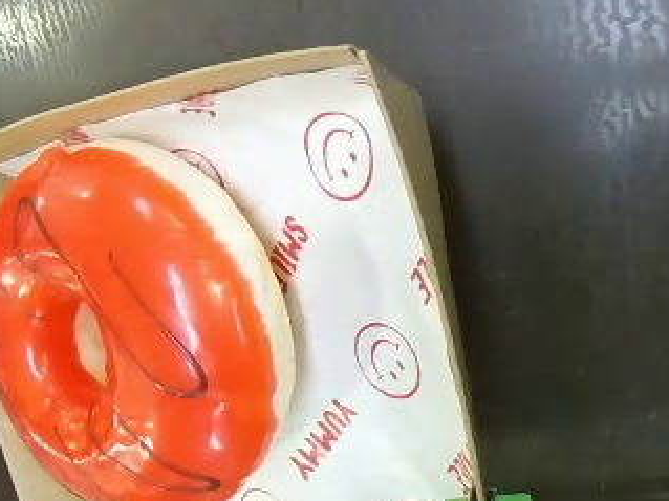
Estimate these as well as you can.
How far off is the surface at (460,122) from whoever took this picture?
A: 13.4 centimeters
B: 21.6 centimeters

B: 21.6 centimeters

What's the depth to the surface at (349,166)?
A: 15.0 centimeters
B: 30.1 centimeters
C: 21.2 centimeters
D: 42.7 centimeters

A: 15.0 centimeters

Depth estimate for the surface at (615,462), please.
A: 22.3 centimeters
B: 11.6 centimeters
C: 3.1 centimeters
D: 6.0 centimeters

A: 22.3 centimeters

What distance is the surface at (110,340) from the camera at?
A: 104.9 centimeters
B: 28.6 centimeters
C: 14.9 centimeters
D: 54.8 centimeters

C: 14.9 centimeters

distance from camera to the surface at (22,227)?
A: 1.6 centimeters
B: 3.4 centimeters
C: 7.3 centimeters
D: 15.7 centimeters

D: 15.7 centimeters

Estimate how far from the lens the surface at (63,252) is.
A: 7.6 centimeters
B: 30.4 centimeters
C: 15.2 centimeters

C: 15.2 centimeters

